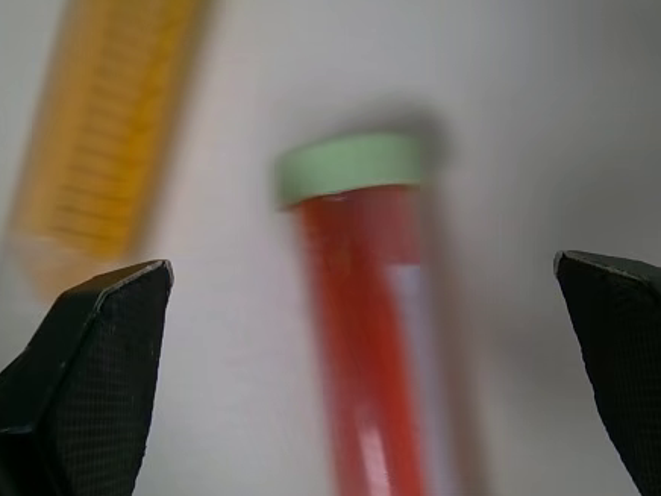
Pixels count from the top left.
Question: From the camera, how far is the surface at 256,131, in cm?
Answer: 16 cm.

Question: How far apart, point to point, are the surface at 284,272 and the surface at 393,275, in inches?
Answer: 1 in.

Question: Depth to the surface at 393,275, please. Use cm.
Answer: 14 cm.

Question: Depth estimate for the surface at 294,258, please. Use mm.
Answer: 155 mm.

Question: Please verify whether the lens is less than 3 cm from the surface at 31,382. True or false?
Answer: False.

